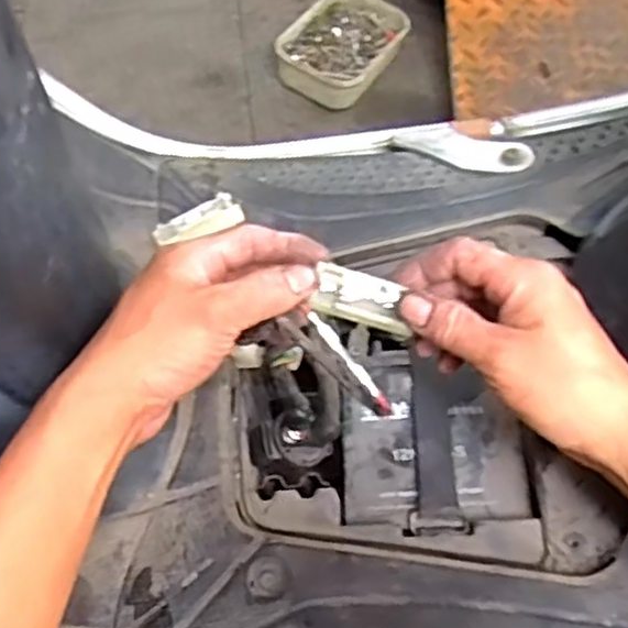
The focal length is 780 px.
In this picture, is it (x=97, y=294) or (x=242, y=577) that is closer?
(x=97, y=294)

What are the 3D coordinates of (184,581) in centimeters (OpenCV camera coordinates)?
(-7.2, 14.9, 42.6)

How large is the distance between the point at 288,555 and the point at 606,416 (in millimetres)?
188

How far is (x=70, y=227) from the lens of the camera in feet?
1.16

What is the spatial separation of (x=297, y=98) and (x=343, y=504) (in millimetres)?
679

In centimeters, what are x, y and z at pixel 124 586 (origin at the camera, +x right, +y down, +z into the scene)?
(-10.5, 15.1, 42.2)

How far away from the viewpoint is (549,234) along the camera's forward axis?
0.53m

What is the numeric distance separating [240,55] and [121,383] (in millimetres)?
816

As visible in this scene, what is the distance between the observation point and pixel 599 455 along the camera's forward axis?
1.205 feet

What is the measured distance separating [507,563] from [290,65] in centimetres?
76.4

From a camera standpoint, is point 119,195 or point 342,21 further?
point 342,21

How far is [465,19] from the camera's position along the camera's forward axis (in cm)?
100.7

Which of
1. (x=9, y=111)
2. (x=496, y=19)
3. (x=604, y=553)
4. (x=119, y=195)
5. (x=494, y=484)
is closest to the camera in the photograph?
(x=9, y=111)

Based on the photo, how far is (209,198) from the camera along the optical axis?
1.828ft

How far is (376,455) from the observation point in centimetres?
48.8

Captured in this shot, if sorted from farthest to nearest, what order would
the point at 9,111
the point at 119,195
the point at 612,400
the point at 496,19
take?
the point at 496,19 → the point at 119,195 → the point at 612,400 → the point at 9,111

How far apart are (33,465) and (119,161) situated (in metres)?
0.31

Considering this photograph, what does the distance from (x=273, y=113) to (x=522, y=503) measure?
0.69 m

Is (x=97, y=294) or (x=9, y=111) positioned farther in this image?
(x=97, y=294)

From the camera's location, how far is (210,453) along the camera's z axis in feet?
1.53

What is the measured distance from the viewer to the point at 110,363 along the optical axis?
0.34 m

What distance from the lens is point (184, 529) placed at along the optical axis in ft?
1.44

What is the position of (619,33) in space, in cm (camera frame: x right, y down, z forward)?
(39.4, -36.2, 103.5)
